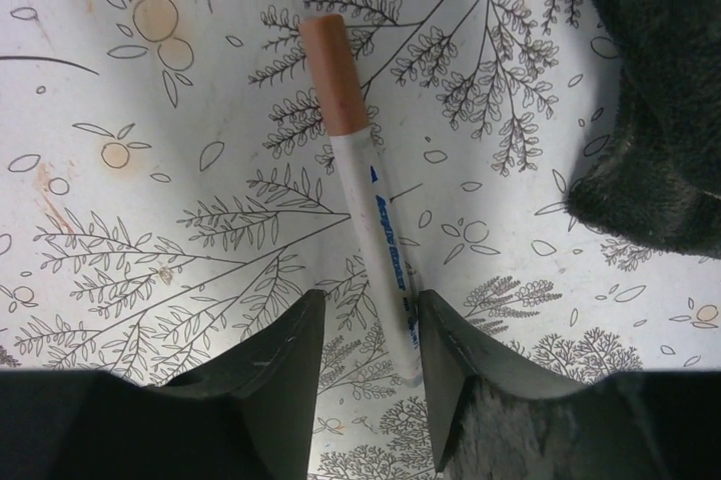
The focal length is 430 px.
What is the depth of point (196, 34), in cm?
12.0
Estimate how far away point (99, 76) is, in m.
0.123
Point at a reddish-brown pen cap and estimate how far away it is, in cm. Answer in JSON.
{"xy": [326, 49], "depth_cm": 11.6}
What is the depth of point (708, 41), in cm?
6.4
